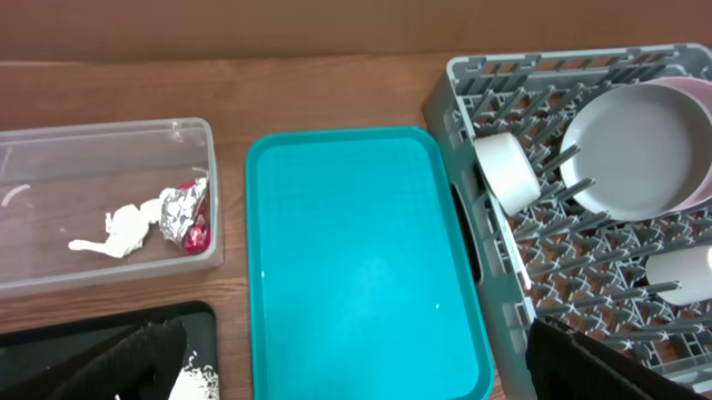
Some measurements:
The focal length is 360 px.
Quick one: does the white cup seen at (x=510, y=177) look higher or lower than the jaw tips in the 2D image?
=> Higher.
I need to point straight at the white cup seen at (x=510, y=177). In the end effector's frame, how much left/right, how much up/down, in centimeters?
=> Right 19.1 centimeters, down 9.9 centimeters.
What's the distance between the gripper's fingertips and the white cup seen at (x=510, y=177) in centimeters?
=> Approximately 40.8 centimeters.
